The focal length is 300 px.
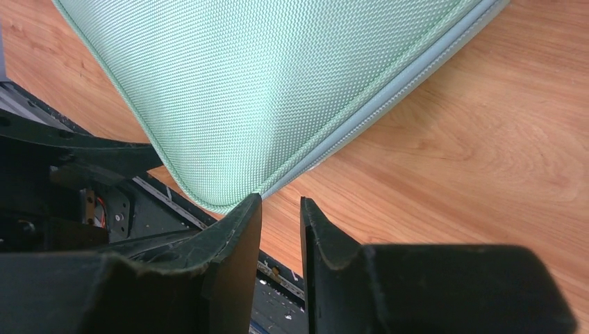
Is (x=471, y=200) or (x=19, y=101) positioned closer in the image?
(x=471, y=200)

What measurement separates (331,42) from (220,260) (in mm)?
96

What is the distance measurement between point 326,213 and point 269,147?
0.126m

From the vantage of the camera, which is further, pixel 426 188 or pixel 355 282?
pixel 426 188

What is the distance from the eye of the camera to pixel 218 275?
2.73 inches

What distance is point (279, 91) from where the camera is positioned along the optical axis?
13.6 centimetres

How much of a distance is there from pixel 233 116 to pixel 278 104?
28mm

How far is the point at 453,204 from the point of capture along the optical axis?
20.3 centimetres

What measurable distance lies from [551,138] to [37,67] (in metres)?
0.599

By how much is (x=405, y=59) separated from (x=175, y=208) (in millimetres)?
322

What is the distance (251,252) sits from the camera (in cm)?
12.0

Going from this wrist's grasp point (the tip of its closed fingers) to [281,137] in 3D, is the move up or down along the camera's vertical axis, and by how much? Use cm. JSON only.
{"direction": "up", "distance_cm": 3.1}

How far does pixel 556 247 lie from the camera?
0.180 m

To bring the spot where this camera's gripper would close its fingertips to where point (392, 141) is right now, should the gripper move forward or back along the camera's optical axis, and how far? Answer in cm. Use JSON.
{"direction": "forward", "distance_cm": 6.3}

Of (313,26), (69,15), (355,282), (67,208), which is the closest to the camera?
(355,282)

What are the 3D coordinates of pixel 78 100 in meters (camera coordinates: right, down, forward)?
(-0.290, -0.088, 0.401)

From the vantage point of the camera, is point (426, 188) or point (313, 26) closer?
point (313, 26)

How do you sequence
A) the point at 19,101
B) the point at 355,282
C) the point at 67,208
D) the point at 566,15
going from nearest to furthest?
the point at 355,282
the point at 566,15
the point at 67,208
the point at 19,101

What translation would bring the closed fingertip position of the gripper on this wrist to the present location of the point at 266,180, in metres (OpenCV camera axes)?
(-0.007, -0.010, 0.002)

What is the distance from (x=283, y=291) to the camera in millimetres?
306

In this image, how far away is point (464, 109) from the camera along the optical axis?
7.34 inches

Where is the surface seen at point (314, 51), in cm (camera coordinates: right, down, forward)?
(1.0, -4.8, 12.6)

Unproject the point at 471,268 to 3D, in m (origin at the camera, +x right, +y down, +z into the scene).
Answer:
(0.020, 0.011, 0.032)

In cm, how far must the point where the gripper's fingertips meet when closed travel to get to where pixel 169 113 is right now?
8.4

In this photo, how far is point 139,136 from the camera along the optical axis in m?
0.356

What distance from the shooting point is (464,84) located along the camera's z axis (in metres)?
0.183

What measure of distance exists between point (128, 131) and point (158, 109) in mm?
221
